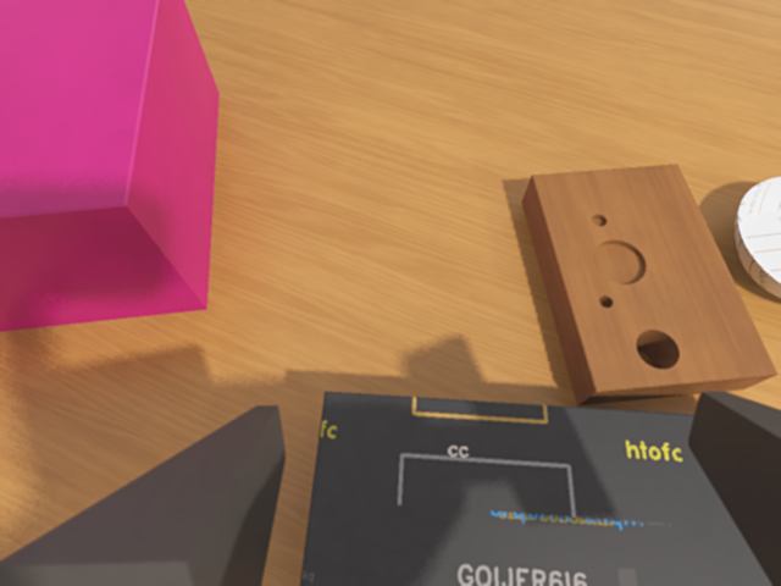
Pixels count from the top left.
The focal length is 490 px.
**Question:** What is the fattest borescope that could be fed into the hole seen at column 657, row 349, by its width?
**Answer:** 1.8 centimetres

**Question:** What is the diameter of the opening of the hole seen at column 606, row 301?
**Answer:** 0.6 centimetres

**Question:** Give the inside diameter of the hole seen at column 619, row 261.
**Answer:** 2.4 centimetres

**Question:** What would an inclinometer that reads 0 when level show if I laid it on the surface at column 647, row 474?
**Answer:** 0 deg

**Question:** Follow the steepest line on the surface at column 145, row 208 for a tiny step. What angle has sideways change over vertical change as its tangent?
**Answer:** 0 deg

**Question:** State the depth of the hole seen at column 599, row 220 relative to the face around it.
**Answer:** 0.3 centimetres

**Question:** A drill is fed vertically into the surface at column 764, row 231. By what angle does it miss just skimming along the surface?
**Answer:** 90 deg

